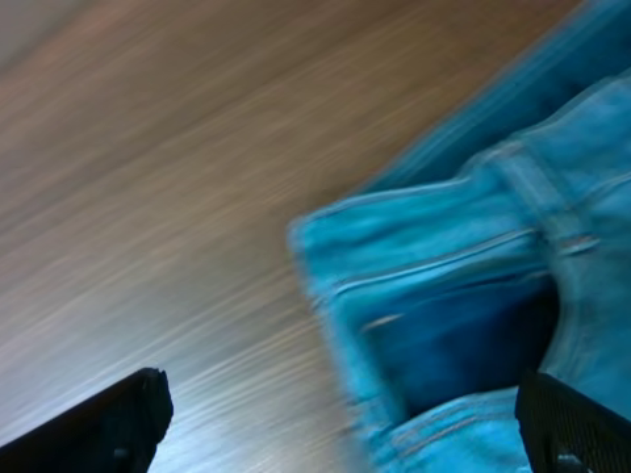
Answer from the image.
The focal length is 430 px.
Input: Is the denim seen at (555, 254) within 50 millimetres of the gripper's line of approach?
Output: No
Input: From the fingertips, how far forward (along the gripper axis) is the denim seen at (555, 254)? Report lengths in millimeters.
Output: 66
